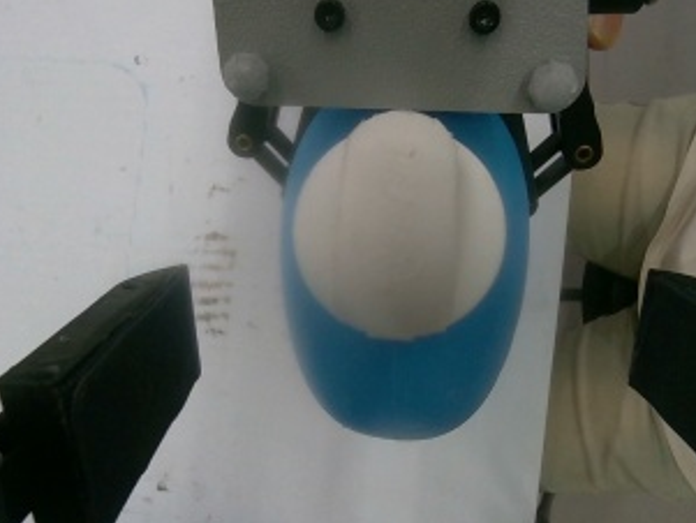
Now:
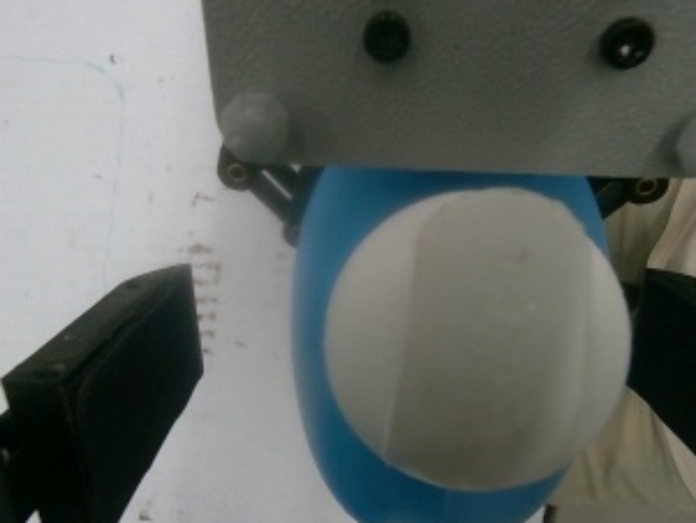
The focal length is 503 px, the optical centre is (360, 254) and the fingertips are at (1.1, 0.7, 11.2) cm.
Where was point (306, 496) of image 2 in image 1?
[313, 469]
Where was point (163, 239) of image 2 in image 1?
[182, 227]
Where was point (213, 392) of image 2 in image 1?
[228, 371]
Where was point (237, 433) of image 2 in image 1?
[249, 410]
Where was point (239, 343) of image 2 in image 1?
[251, 325]
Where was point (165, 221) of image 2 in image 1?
[184, 210]
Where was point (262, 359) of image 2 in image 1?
[273, 339]
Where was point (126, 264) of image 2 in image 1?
[147, 251]
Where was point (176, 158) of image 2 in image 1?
[195, 151]
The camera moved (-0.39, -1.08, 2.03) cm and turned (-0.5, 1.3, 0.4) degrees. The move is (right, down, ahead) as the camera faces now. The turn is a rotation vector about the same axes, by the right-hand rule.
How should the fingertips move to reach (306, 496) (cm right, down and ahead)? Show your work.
Same point in image 1: (313, 469)
Lens distortion: small
With the camera's turn undone = (313, 469) rotated by (0.5, -1.3, -0.4) degrees = (303, 465)
Parallax in y = 465 - 496 = -31 px
Pixels from centre = 465 - 254 = 211 px
Depth = (focal length · move down - pixels from centre · move ahead) / parallax = (503 · (-1.08) - 211 · 2.03) / (-31) = (-543.24 - 428.33) / (-31) = -971.57 / (-31) = 31.3 cm
Right of the camera = (x - centre x) · depth / focal length = (306 - 360) · 31.3 / 503 = -3.4 cm
Down from the camera = (y - centre y) · depth / focal length = (496 - 254) · 31.3 / 503 = 15.1 cm
From the fingertips = (right, down, depth) - fingertips = (-3.4, 15.1, 31.3) - (1.1, 0.7, 11.2) = (-4.5, 14.4, 20.1) cm
Between the fingers? no
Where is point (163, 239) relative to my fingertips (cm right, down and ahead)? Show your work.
Same point in image 1: (182, 227)
Lens distortion: small
With the camera's turn undone = (182, 227) rotated by (0.5, -1.3, -0.4) degrees = (169, 224)
Parallax in y = 224 - 239 = -15 px
Pixels from centre = 224 - 254 = -30 px
Depth = (focal length · move down - pixels from centre · move ahead) / parallax = (503 · (-1.08) - (-30) · 2.03) / (-15) = (-543.24 - (-60.9)) / (-15) = -482.34 / (-15) = 32.2 cm
Right of the camera = (x - centre x) · depth / focal length = (163 - 360) · 32.2 / 503 = -12.6 cm
Down from the camera = (y - centre y) · depth / focal length = (239 - 254) · 32.2 / 503 = -1.0 cm
From the fingertips = (right, down, depth) - fingertips = (-12.6, -1.0, 32.2) - (1.1, 0.7, 11.2) = (-13.7, -1.7, 21.0) cm
Between the fingers? no
